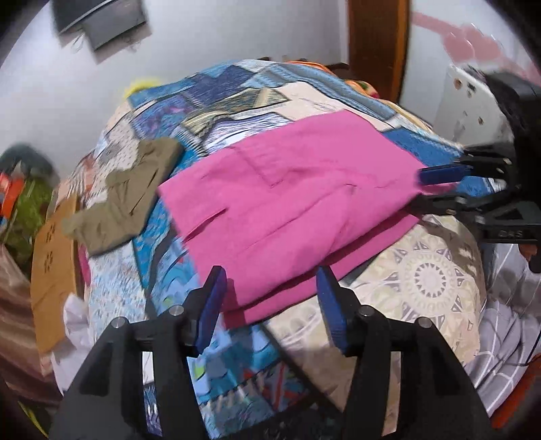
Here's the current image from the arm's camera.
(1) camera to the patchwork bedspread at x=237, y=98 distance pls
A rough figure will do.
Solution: I'd estimate 42 centimeters.
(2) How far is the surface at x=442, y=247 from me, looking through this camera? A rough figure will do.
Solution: Roughly 13 centimeters from the viewpoint.
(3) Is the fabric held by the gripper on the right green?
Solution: No, it is pink.
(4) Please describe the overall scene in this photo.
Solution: A piece of pink fabric, which appears to be a garment, lies partly folded on a bed covered with a patchwork bedspread in blue, cream and floral patterns. Dark gripper fingers reach in from the bottom, and another dark gripper holds the fabric at the right. A smaller olive-brown cloth lies on the bed to the left.
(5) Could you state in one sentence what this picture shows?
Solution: The picture shows dark robotic grippers handling a pink piece of fabric on a bed with a patchwork cover.
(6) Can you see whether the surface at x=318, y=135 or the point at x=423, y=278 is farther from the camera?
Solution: The surface at x=318, y=135 is the farther one.
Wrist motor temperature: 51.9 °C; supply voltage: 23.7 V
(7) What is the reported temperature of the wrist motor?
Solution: 51.9 °C
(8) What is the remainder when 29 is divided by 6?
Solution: The remainder is 5.
